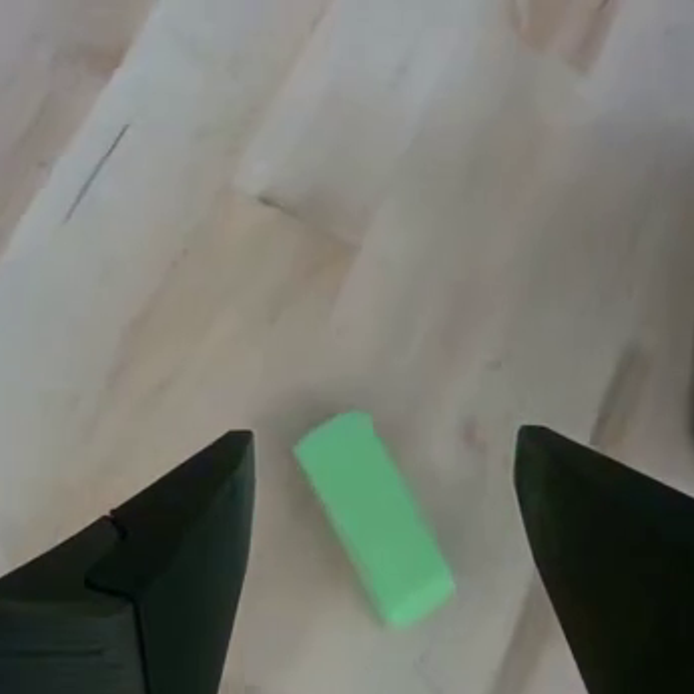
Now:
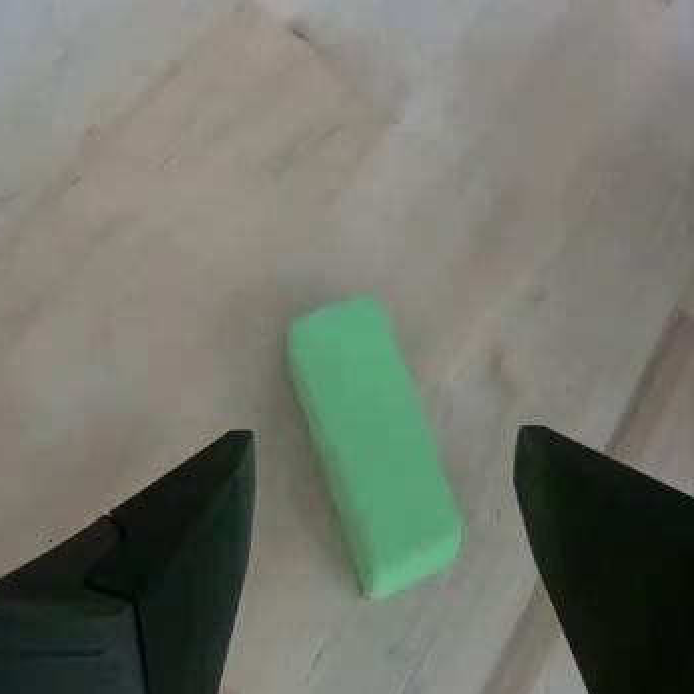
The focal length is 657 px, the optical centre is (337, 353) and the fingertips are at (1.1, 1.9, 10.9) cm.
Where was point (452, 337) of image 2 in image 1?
[428, 418]
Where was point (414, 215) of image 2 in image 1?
[384, 324]
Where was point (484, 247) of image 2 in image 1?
[445, 336]
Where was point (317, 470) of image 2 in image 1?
[335, 540]
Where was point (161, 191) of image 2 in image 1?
[188, 356]
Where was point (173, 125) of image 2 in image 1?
[188, 302]
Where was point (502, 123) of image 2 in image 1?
[449, 222]
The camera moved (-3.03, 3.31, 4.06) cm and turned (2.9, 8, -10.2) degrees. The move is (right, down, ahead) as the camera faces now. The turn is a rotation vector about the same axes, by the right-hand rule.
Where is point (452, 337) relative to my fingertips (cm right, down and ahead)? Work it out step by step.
Same point in image 1: (428, 418)
Lens distortion: small
Corrected for the turn = (428, 418) rotated by (-2.9, -8, 10.2) degrees = (321, 458)
Disparity in x = 321 - 452 = -131 px
Pixels from centre = 321 - 337 = -16 px
Depth = (focal length * move right - pixels from centre * move ahead) / disparity = (657 * (-3.03) - (-16) * 4.06) / (-131) = (-1990.71 - (-64.96)) / (-131) = -1925.75 / (-131) = 14.7 cm
Right of the camera = (x - centre x) * depth / focal length = (452 - 337) * 14.7 / 657 = 2.6 cm
Down from the camera = (y - centre y) * depth / focal length = (337 - 353) * 14.7 / 657 = -0.4 cm
From the fingertips = (right, down, depth) - fingertips = (2.6, -0.4, 14.7) - (1.1, 1.9, 10.9) = (1.5, -2.3, 3.8) cm
Between the fingers? no
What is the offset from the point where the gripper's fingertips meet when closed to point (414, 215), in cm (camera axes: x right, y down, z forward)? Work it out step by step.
Same point in image 1: (384, 324)
Lens distortion: small
Corrected for the turn = (384, 324) rotated by (-2.9, -8, 10.2) degrees = (294, 358)
Disparity in y = 358 - 215 = 143 px
Pixels from centre = 358 - 353 = 5 px
Depth = (focal length * move down - pixels from centre * move ahead) / disparity = (657 * 3.31 - 5 * 4.06) / 143 = (2174.67 - 20.3) / 143 = 2154.37 / 143 = 15.1 cm
Right of the camera = (x - centre x) * depth / focal length = (414 - 337) * 15.1 / 657 = 1.8 cm
Down from the camera = (y - centre y) * depth / focal length = (215 - 353) * 15.1 / 657 = -3.2 cm
From the fingertips = (right, down, depth) - fingertips = (1.8, -3.2, 15.1) - (1.1, 1.9, 10.9) = (0.7, -5.1, 4.2) cm
Between the fingers? no
